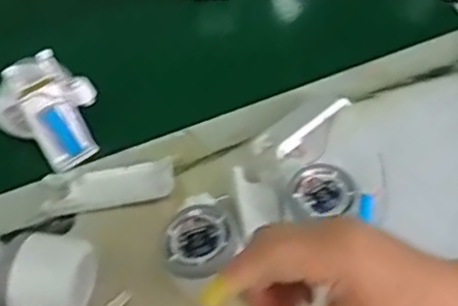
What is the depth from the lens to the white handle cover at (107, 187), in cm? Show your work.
Opposite edges: (40, 205), (174, 184)
Real span across the line of sight ≈ 11.8 cm
Span in pixels = √((174 − 40)² + (205 − 184)²) = 136 px
Focal length ≈ 620 px
Depth = focal length × real span ÷ span in pixels = 620 × 11.8 ÷ 136 = 53.8 cm
